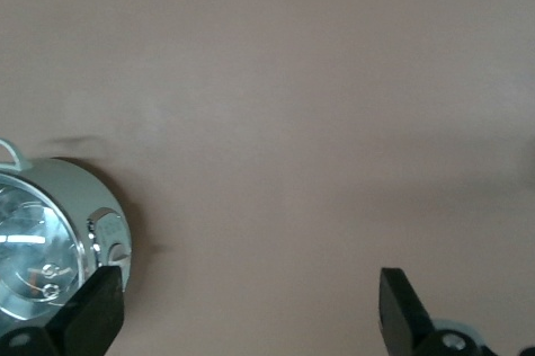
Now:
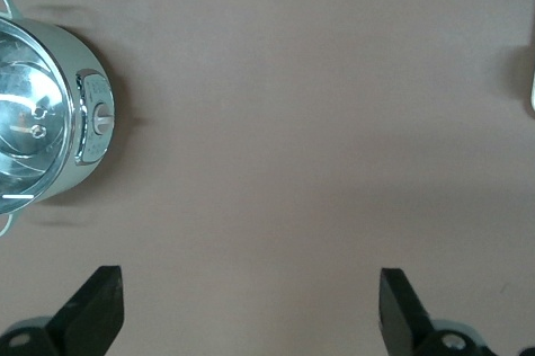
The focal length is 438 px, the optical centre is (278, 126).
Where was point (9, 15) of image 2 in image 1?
[17, 166]
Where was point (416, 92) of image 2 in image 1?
[446, 194]
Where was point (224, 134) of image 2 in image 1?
[246, 255]
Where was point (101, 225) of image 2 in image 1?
out of view
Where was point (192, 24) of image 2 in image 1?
[203, 144]
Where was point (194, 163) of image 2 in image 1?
[217, 288]
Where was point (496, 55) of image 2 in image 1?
[528, 146]
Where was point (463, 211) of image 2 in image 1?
[516, 319]
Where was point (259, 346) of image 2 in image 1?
out of view
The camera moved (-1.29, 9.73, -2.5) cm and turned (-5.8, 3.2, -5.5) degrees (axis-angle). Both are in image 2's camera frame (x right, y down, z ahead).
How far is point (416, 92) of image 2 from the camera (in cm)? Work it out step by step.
In image 1: (446, 194)
Lens distortion: small
Without the rotation = (446, 194) rotated by (5.8, -3.2, 5.5) degrees = (412, 162)
Parallax in y = 162 - 92 = 70 px
Pixels from centre = 162 - 126 = 36 px
Depth = (focal length * move down - pixels from centre * move ahead) / parallax = (438 * 9.73 - 36 * (-2.5)) / 70 = (4261.74 - (-90)) / 70 = 4351.74 / 70 = 62.2 cm
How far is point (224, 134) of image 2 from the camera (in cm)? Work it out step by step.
In image 1: (246, 255)
Lens distortion: small
Without the rotation = (246, 255) rotated by (5.8, -3.2, 5.5) degrees = (212, 204)
Parallax in y = 204 - 134 = 70 px
Pixels from centre = 204 - 126 = 78 px
Depth = (focal length * move down - pixels from centre * move ahead) / parallax = (438 * 9.73 - 78 * (-2.5)) / 70 = (4261.74 - (-195)) / 70 = 4456.74 / 70 = 63.7 cm
